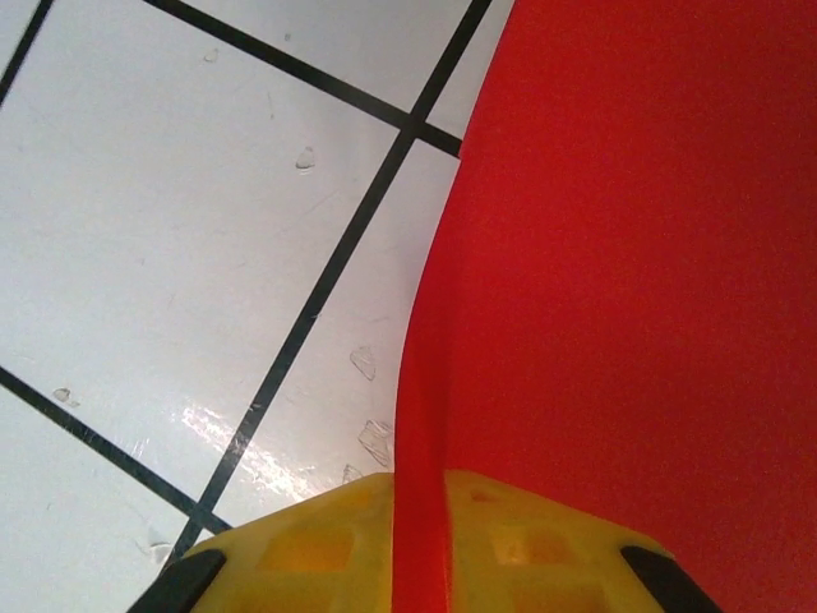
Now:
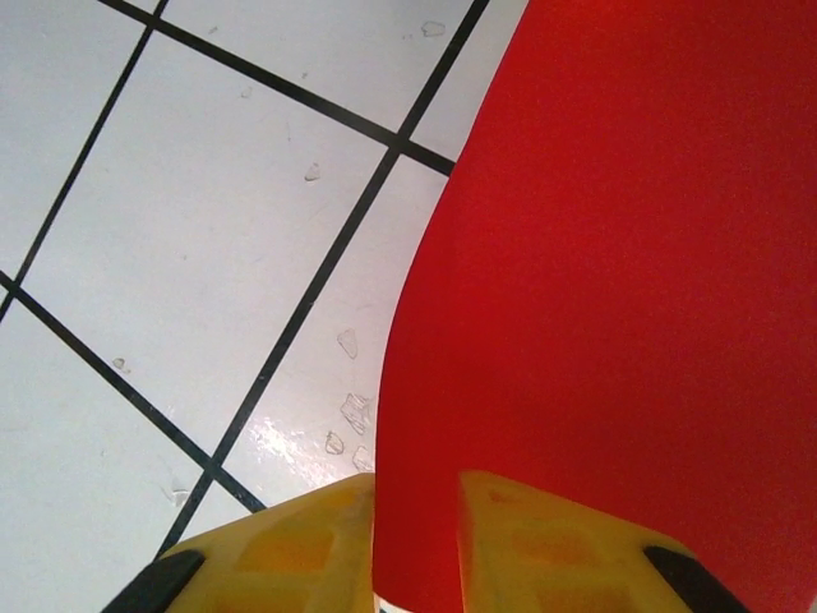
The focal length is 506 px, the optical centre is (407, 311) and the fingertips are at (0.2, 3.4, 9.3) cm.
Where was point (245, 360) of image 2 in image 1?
[233, 386]
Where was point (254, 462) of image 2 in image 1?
[254, 505]
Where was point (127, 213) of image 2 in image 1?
[55, 205]
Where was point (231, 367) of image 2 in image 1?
[215, 394]
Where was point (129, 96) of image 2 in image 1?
[48, 50]
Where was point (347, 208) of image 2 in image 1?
[353, 203]
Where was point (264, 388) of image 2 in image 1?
[261, 419]
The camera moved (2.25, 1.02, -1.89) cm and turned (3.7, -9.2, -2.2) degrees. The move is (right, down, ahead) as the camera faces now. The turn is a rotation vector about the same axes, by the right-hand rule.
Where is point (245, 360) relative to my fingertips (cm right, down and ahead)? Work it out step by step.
Same point in image 1: (233, 386)
Lens distortion: small
With the camera's turn undone = (233, 386) rotated by (-3.7, 9.2, 2.2) degrees = (315, 411)
Parallax in x = 315 − 245 = 70 px
Pixels from centre = 315 − 407 = -92 px
Depth = (focal length × move right − pixels from centre × move ahead) / parallax = (506 × 2.25 − (-92) × (-1.89)) / 70 = (1138.5 − 173.88) / 70 = 964.62 / 70 = 13.8 cm
Right of the camera = (x − centre x) × depth / focal length = (245 − 407) × 13.8 / 506 = -4.4 cm
Down from the camera = (y − centre y) × depth / focal length = (360 − 311) × 13.8 / 506 = 1.3 cm
Offset = (right, down, depth) − fingertips = (-4.4, 1.3, 13.8) − (0.2, 3.4, 9.3) = (-4.6, -2.1, 4.5) cm
Would the fingertips close on that exact spot? no
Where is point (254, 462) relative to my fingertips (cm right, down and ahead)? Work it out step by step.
Same point in image 1: (254, 505)
Lens distortion: small
With the camera's turn undone = (254, 505) rotated by (-3.7, 9.2, 2.2) degrees = (329, 531)
Parallax in x = 329 − 254 = 75 px
Pixels from centre = 329 − 407 = -78 px
Depth = (focal length × move right − pixels from centre × move ahead) / parallax = (506 × 2.25 − (-78) × (-1.89)) / 75 = (1138.5 − 147.42) / 75 = 991.08 / 75 = 13.2 cm
Right of the camera = (x − centre x) × depth / focal length = (254 − 407) × 13.2 / 506 = -4.0 cm
Down from the camera = (y − centre y) × depth / focal length = (462 − 311) × 13.2 / 506 = 3.9 cm
Offset = (right, down, depth) − fingertips = (-4.0, 3.9, 13.2) − (0.2, 3.4, 9.3) = (-4.2, 0.5, 3.9) cm
Would the fingertips close on that exact spot? no
